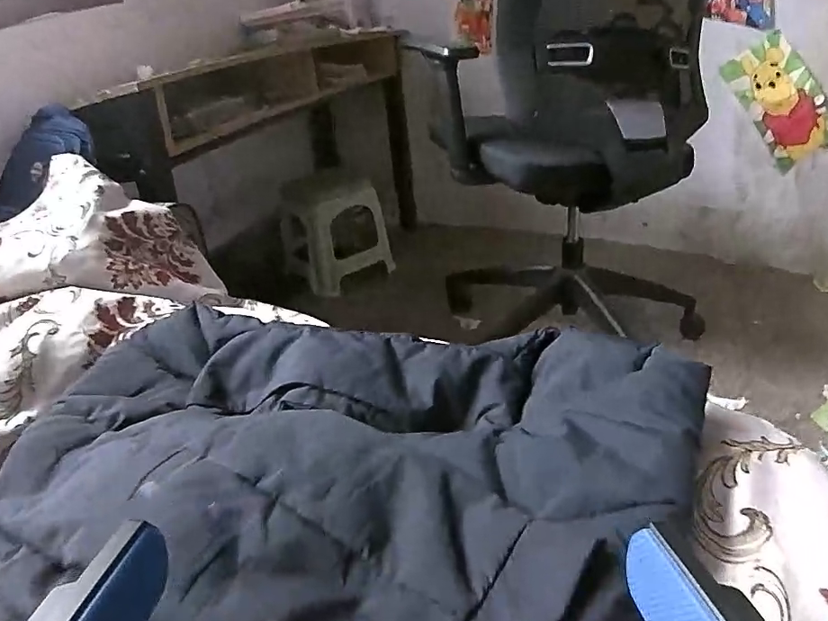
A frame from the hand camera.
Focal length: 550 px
0.4 m wide hole, the small stool near [313, 202] pass or not
yes
Distance from the small stool near [313, 202] to the Pooh poster near [773, 80]? A rough figure will do. Reply in plain English.
Close to 1.4 m.
